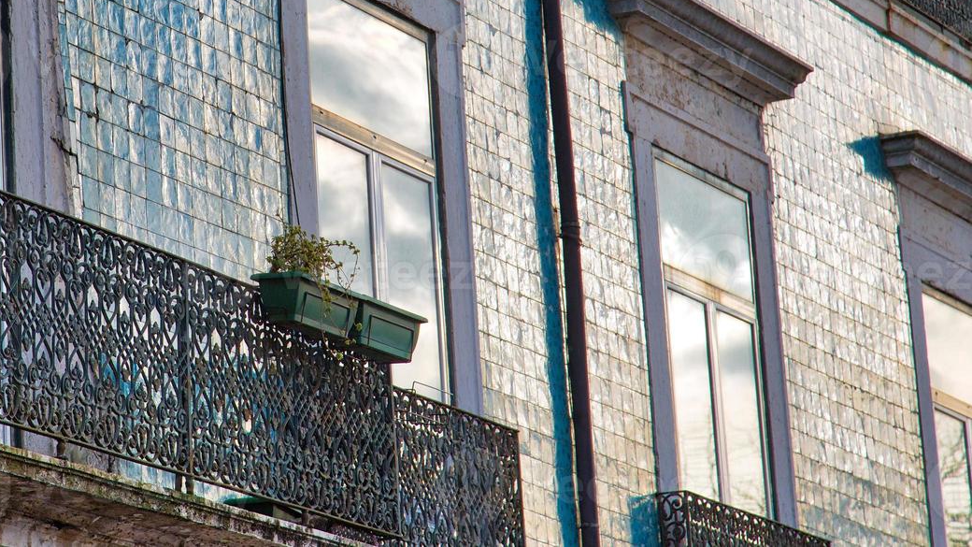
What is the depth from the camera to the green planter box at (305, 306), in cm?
1904.7
